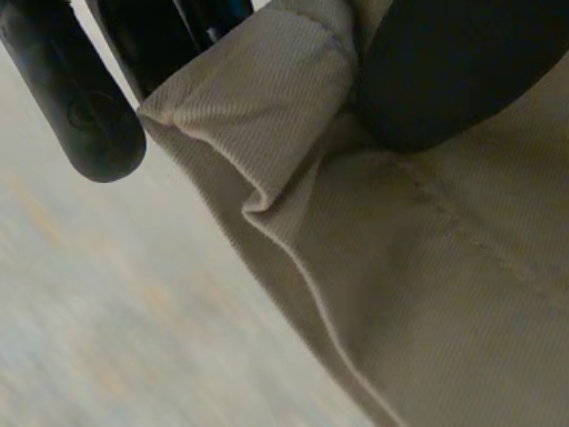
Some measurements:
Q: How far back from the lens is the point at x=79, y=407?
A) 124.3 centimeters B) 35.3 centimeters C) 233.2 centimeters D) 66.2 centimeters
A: D)
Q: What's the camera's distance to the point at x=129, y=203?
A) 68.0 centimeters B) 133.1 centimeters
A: A)
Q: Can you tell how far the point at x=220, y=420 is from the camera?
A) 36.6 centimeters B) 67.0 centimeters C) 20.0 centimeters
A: B)
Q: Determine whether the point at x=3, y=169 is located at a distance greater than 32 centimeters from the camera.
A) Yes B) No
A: A)
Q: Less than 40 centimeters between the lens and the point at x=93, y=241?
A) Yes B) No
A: B)
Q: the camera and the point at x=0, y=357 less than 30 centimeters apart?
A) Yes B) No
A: B)
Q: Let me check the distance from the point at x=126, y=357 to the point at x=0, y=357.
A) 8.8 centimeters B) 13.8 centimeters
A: B)
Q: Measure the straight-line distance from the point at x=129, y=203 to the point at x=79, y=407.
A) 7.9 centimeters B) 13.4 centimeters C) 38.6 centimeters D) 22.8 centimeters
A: D)
